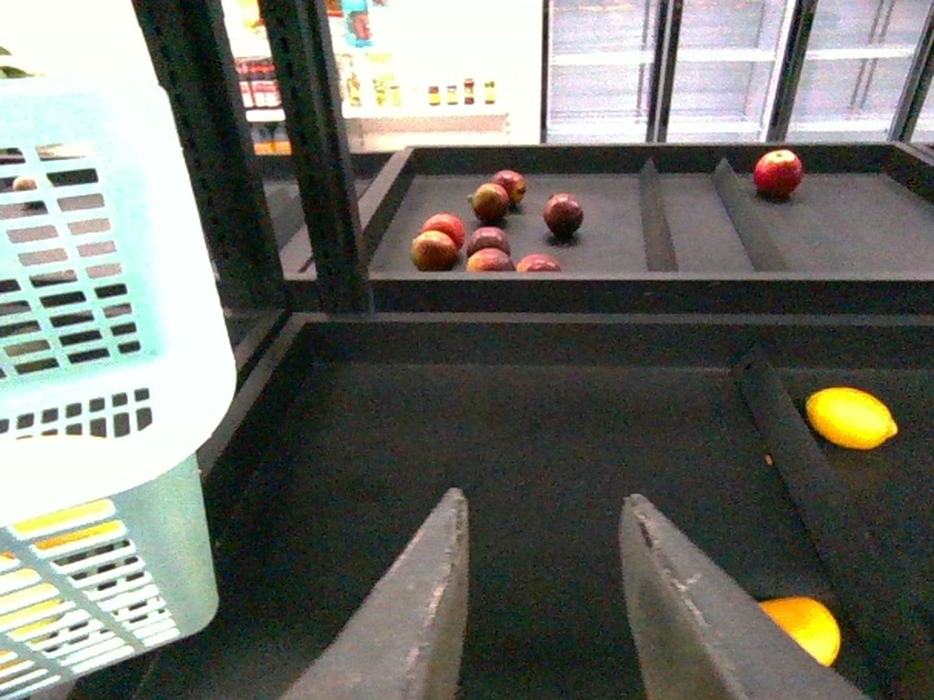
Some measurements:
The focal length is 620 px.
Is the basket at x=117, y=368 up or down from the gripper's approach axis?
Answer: Down.
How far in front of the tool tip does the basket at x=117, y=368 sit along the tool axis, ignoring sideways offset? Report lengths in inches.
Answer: 11.1 inches.
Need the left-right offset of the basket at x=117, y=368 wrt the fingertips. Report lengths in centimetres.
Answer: Left 26.3 centimetres.
